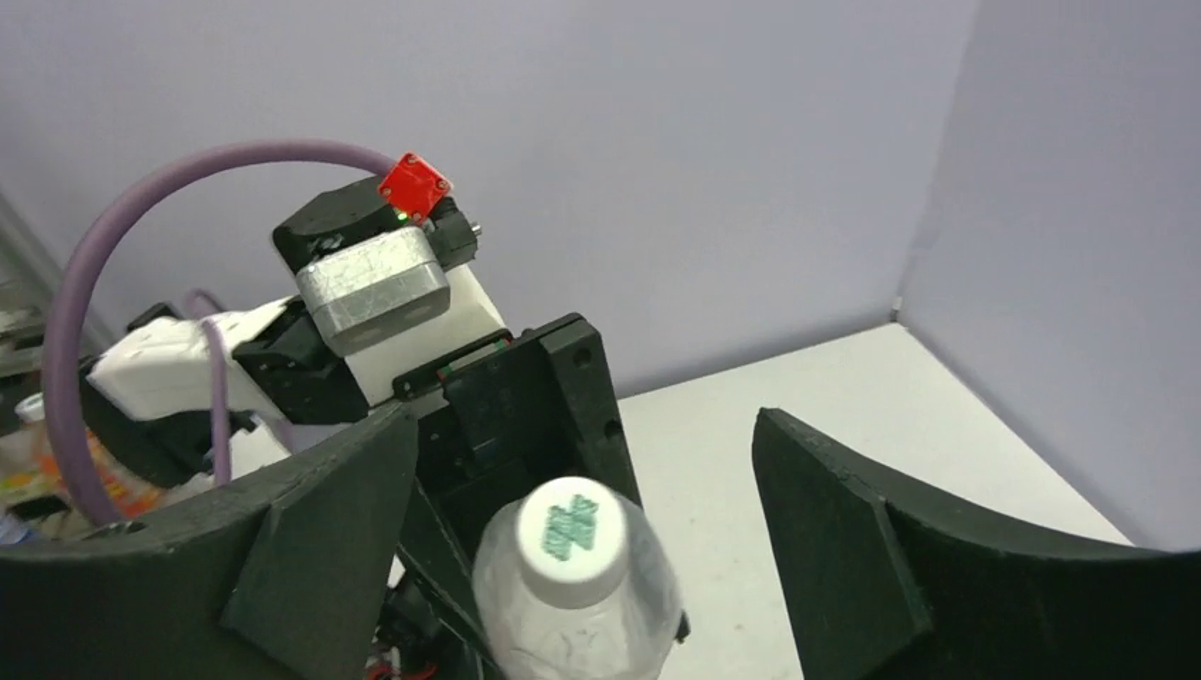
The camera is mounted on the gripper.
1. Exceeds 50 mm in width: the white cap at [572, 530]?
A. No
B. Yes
A
